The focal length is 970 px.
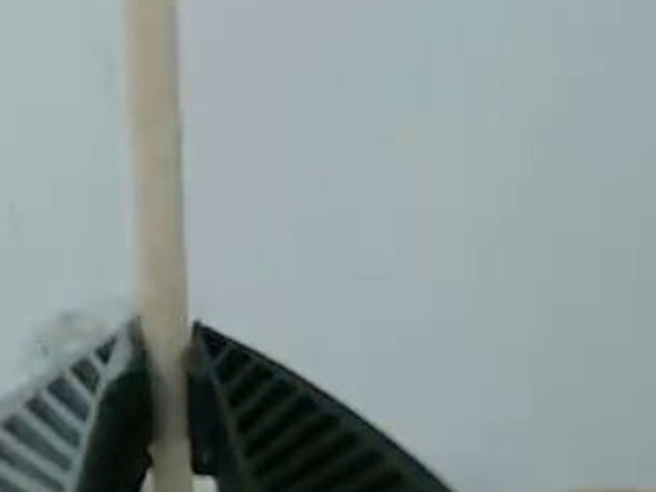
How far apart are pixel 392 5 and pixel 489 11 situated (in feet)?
0.101

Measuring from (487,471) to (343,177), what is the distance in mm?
130

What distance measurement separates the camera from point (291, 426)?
0.106 meters

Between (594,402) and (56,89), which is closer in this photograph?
(56,89)

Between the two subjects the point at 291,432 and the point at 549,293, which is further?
the point at 549,293

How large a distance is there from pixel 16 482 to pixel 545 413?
0.292 metres

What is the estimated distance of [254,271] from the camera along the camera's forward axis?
1.026 ft

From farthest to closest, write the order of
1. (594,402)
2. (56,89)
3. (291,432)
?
(594,402), (56,89), (291,432)

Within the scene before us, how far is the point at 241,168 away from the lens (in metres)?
0.298

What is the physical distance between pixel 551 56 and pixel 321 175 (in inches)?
3.18

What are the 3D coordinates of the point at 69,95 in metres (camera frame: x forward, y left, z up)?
(0.277, 0.075, 0.044)

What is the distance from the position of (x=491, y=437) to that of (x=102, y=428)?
0.904 feet

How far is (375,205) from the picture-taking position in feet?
1.029

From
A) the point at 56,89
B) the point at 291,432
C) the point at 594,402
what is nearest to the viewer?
the point at 291,432

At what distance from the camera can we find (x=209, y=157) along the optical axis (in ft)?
0.965

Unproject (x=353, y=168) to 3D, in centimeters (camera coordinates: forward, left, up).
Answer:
(30.7, -0.8, 2.5)

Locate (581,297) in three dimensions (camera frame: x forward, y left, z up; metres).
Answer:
(0.345, -0.087, -0.017)

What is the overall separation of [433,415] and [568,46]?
13.6cm

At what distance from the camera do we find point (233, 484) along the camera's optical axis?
0.337 ft

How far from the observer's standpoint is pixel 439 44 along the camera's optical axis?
0.296 meters

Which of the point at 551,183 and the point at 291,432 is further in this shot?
the point at 551,183

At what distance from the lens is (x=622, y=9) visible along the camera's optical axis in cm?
30.5

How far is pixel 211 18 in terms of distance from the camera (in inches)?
10.88
